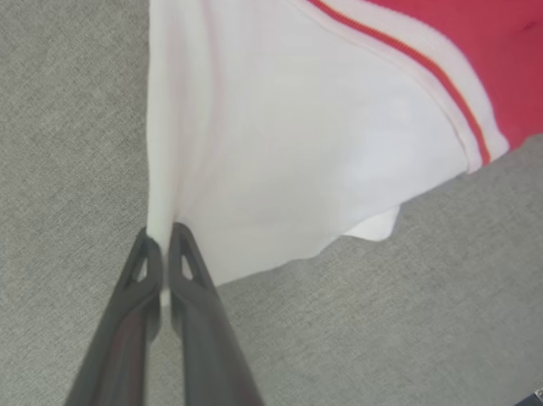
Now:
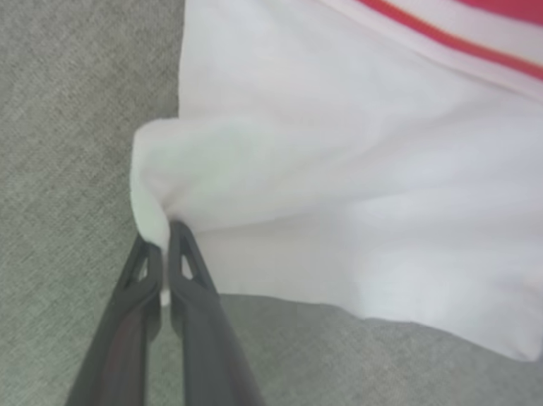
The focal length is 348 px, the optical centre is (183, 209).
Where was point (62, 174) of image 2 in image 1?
[78, 111]
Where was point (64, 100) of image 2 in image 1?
[81, 61]
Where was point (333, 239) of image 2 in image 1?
[256, 155]
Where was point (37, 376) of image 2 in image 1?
[57, 256]
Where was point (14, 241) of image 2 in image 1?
[44, 158]
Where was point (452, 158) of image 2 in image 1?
[330, 98]
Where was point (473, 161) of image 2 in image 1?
[344, 101]
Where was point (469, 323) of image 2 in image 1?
[350, 215]
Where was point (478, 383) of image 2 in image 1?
[360, 261]
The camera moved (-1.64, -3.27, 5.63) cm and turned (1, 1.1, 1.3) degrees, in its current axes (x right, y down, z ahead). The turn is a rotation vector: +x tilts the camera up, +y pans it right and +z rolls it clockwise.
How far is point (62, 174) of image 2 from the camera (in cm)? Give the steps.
Same point in image 1: (78, 111)
Lens distortion: small
Corrected for the turn = (78, 111) rotated by (-1, -1.1, -1.3) degrees = (69, 119)
Parallax in y = 119 - 174 = -55 px
Pixels from centre = 119 - 209 = -90 px
Depth = (focal length * move down - pixels from centre * move ahead) / parallax = (348 * (-3.27) - (-90) * 5.63) / (-55) = (-1137.96 - (-506.7)) / (-55) = -631.26 / (-55) = 11.5 cm
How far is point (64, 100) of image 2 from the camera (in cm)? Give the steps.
Same point in image 1: (81, 61)
Lens distortion: small
Corrected for the turn = (81, 61) rotated by (-1, -1.1, -1.3) degrees = (71, 70)
Parallax in y = 70 - 100 = -30 px
Pixels from centre = 70 - 209 = -139 px
Depth = (focal length * move down - pixels from centre * move ahead) / parallax = (348 * (-3.27) - (-139) * 5.63) / (-30) = (-1137.96 - (-782.57)) / (-30) = -355.39 / (-30) = 11.8 cm
